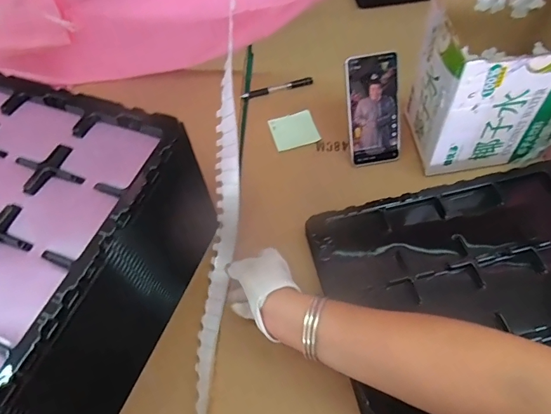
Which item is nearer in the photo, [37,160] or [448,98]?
[37,160]

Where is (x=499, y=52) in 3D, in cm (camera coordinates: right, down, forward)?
(34.2, -23.7, 63.1)

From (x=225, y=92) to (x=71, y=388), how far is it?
1.207ft

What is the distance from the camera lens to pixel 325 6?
2.984 feet

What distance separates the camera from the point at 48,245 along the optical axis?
1.286 ft

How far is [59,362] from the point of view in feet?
1.431

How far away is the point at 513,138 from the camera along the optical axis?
1.964ft

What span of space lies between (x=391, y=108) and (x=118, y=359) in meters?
0.508

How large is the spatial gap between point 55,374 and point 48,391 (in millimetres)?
16

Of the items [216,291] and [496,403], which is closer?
[496,403]

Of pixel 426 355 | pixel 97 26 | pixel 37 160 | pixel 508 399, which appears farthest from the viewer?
pixel 97 26

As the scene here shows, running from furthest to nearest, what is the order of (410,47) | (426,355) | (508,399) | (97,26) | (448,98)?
(410,47) > (97,26) > (448,98) > (426,355) > (508,399)

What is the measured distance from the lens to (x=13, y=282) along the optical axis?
0.373 m

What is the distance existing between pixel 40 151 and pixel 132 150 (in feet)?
0.356

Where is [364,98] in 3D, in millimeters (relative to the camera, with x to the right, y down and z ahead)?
(133, -162, 614)

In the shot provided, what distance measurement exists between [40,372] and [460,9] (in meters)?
0.670

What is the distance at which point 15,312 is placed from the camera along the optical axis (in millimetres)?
360

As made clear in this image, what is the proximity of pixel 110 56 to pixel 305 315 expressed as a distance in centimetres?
61.9

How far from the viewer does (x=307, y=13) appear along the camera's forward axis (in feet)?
3.036

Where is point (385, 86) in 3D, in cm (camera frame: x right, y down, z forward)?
(16.1, -17.8, 60.7)

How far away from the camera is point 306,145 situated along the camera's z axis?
2.272ft

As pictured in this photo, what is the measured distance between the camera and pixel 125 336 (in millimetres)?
495
